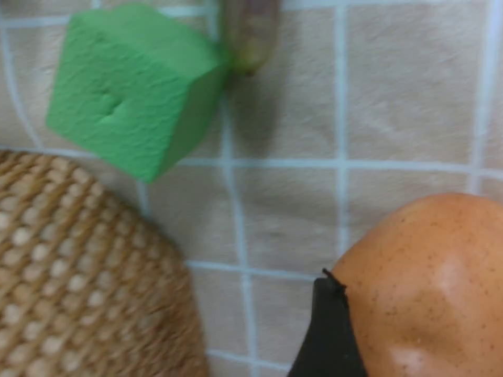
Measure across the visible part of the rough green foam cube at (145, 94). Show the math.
Physical size ≈ 4.5 cm
Opposite edges: (62, 52), (207, 125)
Apparent size = √((207 − 62)² + (125 − 52)²) = 162 px
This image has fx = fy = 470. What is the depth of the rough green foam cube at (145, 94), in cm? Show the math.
Distance = focal length × physical size / apparent size = 470 × 4.5 / 162 = 13.1 cm
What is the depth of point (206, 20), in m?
0.143
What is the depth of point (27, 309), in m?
0.138
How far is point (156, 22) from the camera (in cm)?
13.5
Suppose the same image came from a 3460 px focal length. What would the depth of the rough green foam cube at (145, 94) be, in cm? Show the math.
Distance = focal length × physical size / apparent size = 3460 × 4.5 / 162 = 96.1 cm
